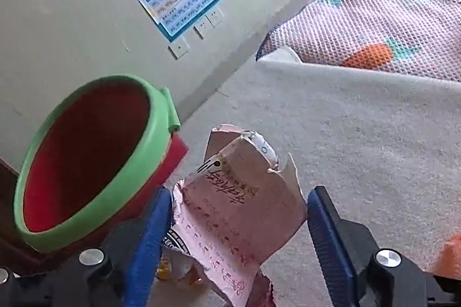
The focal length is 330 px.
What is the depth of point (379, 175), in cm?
22.6
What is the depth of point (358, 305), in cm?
6.4
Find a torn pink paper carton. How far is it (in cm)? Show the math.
Position in the image: (237, 219)
Edge pixels: (182, 179), (282, 247)
Size in pixels = sqrt((282 - 182)**2 + (247 - 179)**2) = 121 px
Actual size ~ 4.8 cm
Distance from the camera = focal length * actual size / size in pixels = 330 * 4.8 / 121 = 13.1 cm
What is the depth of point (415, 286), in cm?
6.2
